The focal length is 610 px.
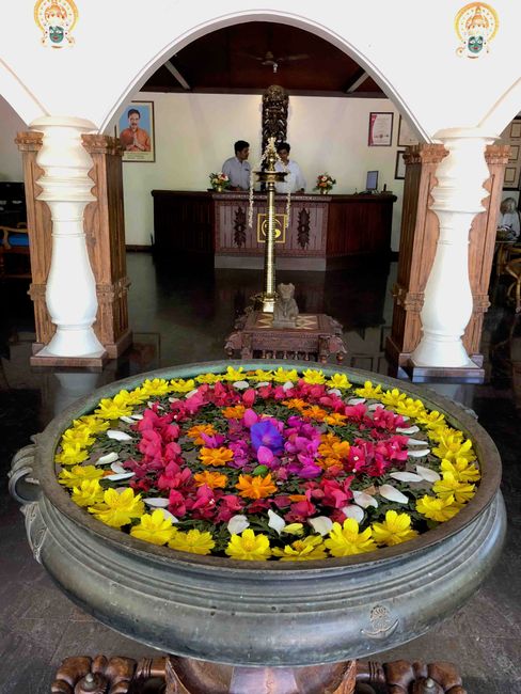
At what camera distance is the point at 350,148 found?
11.3m

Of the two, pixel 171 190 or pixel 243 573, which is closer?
pixel 243 573

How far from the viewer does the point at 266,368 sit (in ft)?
6.90

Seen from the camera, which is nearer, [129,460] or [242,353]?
[129,460]

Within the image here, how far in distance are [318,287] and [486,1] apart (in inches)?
178

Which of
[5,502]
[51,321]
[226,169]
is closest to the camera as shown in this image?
[5,502]

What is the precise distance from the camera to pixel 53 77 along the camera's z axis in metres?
4.21

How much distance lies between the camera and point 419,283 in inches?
185

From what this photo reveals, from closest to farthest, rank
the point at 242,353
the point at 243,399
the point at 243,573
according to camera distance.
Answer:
the point at 243,573 → the point at 243,399 → the point at 242,353

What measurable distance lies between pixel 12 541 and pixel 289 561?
184 cm

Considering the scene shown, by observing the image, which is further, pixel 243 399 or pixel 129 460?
pixel 243 399

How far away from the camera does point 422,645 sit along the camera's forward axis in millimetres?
2006

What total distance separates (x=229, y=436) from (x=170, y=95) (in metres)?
10.7

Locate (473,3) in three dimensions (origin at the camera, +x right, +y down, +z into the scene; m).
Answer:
(1.43, -2.30, 4.06)

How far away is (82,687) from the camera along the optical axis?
159 centimetres

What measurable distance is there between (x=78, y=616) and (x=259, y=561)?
136cm

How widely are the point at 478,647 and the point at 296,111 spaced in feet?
34.6

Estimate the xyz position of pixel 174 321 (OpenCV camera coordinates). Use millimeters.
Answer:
(-862, -252, 6082)

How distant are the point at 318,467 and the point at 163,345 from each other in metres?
3.96

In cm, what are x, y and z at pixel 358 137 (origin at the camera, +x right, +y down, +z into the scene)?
(182, -390, 1128)

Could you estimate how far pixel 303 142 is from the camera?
37.0 feet

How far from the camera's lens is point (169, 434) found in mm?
1544

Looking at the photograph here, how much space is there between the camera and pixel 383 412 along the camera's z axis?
1652mm
